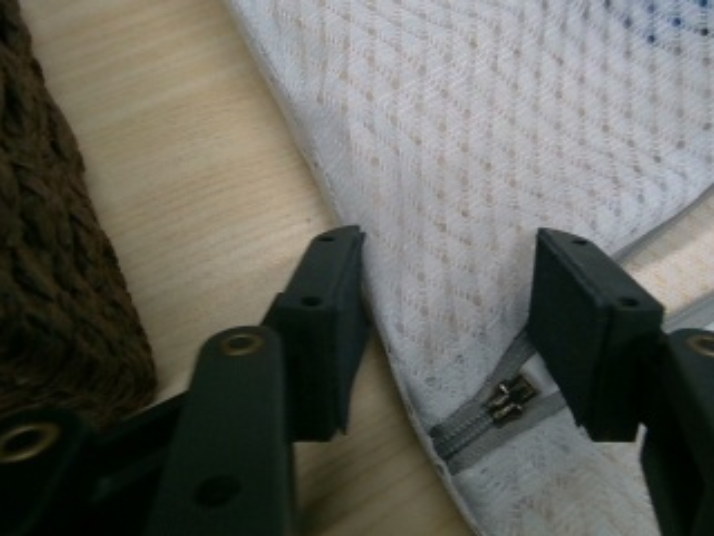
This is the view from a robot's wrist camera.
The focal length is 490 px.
how long is the small metal zipper slider actually, not in the image about 10 millimetres
